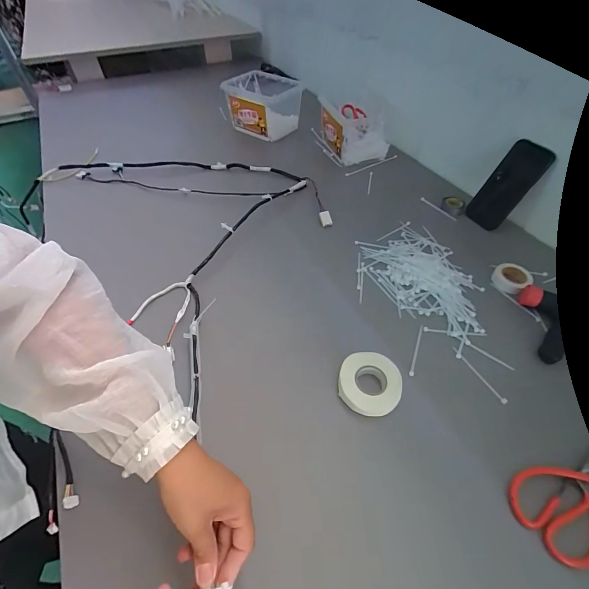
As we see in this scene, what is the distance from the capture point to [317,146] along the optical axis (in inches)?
34.44

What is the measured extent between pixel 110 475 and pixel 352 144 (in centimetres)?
79.5

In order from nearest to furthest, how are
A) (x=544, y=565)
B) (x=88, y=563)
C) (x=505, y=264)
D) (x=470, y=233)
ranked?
1. (x=88, y=563)
2. (x=544, y=565)
3. (x=505, y=264)
4. (x=470, y=233)

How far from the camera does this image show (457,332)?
50.3cm

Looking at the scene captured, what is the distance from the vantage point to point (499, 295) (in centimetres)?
55.2

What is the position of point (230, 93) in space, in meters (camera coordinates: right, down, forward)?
(-0.171, -0.535, 0.853)

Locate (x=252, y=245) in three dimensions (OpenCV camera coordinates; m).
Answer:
(-0.084, -0.097, 0.639)

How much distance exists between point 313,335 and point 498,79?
601 mm

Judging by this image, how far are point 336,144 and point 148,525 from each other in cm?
81.4

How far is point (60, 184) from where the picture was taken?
772mm

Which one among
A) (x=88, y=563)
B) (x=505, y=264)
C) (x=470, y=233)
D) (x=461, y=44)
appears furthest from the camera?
(x=461, y=44)

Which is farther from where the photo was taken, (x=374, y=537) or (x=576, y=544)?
(x=374, y=537)

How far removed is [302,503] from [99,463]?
300 mm

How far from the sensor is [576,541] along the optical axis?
0.33 meters

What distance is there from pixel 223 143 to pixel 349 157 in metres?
0.48

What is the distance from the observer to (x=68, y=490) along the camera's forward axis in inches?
14.31

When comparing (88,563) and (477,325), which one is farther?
(477,325)

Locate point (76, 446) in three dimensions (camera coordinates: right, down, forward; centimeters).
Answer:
(-25.8, 18.0, 38.0)

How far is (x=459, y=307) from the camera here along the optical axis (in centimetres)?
52.9

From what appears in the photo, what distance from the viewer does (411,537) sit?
47.5cm

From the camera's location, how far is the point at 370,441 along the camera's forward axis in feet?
1.66

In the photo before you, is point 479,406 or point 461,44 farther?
point 461,44

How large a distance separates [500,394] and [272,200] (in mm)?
541
